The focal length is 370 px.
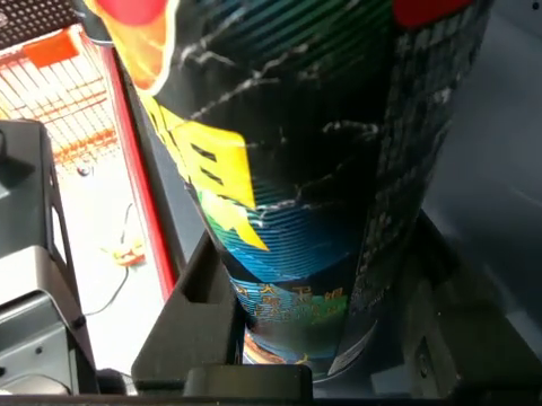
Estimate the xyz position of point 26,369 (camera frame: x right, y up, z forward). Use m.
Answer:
(-0.203, -0.139, 0.317)

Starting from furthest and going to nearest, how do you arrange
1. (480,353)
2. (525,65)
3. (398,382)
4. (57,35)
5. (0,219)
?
(57,35) > (0,219) > (525,65) > (398,382) > (480,353)

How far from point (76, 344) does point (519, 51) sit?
0.43 meters

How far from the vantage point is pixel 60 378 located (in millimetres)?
306

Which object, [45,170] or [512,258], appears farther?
[45,170]

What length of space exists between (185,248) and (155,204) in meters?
0.04

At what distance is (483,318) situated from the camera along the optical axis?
0.08 metres

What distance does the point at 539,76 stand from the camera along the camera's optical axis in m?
0.24

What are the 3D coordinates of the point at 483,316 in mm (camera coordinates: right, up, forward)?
(46, -25, 78)

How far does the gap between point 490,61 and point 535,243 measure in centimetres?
15.0

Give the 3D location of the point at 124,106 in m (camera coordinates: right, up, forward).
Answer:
(-0.100, 0.066, 0.258)

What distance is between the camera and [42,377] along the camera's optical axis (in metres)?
0.31

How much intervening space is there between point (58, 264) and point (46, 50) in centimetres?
50.1

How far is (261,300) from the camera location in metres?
0.08

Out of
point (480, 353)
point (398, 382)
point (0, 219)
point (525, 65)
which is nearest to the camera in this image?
point (480, 353)

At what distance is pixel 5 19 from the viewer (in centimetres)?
61.6

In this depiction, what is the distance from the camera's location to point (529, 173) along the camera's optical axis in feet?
0.67

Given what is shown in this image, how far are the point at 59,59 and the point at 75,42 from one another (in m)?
0.04

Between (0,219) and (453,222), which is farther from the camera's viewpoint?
(0,219)

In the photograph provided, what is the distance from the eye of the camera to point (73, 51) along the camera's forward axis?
2.315 feet

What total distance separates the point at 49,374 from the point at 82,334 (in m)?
0.04

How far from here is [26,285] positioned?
0.34 meters

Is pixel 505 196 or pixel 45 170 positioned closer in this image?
pixel 505 196
